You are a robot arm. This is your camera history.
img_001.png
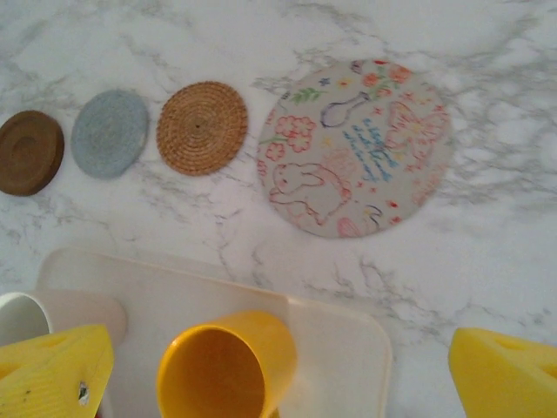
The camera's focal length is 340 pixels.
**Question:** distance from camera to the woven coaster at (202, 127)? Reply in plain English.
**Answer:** The woven coaster at (202, 127) sits 37 cm from the camera.

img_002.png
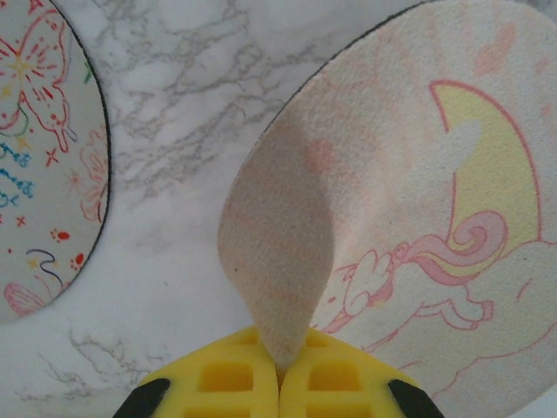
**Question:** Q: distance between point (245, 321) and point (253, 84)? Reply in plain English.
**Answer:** The distance of point (245, 321) from point (253, 84) is about 10 cm.

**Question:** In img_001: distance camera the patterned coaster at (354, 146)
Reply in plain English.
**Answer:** The depth of the patterned coaster at (354, 146) is 33 cm.

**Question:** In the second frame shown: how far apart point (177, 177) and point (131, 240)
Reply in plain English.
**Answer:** The distance from point (177, 177) to point (131, 240) is 4 cm.

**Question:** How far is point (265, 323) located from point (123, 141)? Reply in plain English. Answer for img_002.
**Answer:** The vector from point (265, 323) to point (123, 141) has a length of 11 cm.

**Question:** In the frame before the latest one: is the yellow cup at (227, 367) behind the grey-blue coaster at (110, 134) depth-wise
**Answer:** no

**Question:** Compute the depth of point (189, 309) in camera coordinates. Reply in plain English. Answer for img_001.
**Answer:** The depth of point (189, 309) is 34 cm.

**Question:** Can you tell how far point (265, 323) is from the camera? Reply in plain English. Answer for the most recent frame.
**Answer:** Point (265, 323) lies at roughly 7 cm from the camera.

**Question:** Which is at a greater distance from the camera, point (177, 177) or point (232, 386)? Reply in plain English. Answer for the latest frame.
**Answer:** Of point (177, 177) and point (232, 386), the camera is farther from point (177, 177).

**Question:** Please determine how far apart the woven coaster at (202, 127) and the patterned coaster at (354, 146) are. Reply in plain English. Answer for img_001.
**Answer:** A straight line from the woven coaster at (202, 127) to the patterned coaster at (354, 146) would be 16 cm long.

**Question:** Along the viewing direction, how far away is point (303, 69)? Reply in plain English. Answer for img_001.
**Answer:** The z-distance from the camera to point (303, 69) is 35 cm.

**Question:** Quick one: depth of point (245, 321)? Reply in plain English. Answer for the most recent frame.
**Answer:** Seen from the camera, point (245, 321) lies at a depth of 16 cm.

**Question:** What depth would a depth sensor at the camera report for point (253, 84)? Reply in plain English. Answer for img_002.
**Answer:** The estimated depth of point (253, 84) from the camera is 13 cm.

